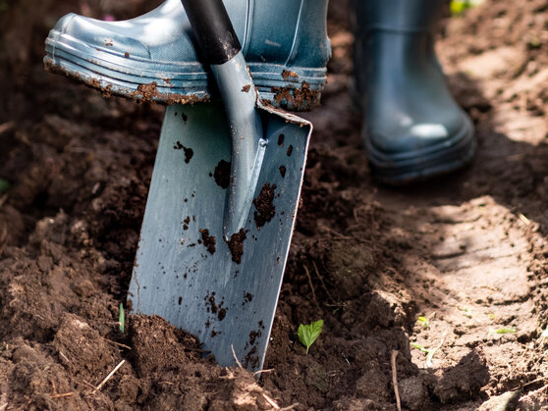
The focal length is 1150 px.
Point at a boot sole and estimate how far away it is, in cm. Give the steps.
Position in the image: (173, 77)
Edge pixels: (43, 60), (319, 93)
Size in pixels = sqrt((319 - 43)^2 + (93 - 60)^2) = 278 px
Actual size: about 25.9 cm
Distance from the camera = focal length * actual size / size in pixels = 1150 * 25.9 / 278 = 107.1 cm
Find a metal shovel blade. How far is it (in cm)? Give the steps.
Position in the image: (196, 241)
Edge pixels: (208, 352), (223, 110)
Size in pixels = sqrt((223 - 208)^2 + (352 - 110)^2) = 242 px
Actual size: about 23.4 cm
Distance from the camera = focal length * actual size / size in pixels = 1150 * 23.4 / 242 = 111.2 cm
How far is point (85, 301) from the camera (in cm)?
110.2
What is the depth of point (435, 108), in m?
1.46
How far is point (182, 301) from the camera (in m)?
1.11
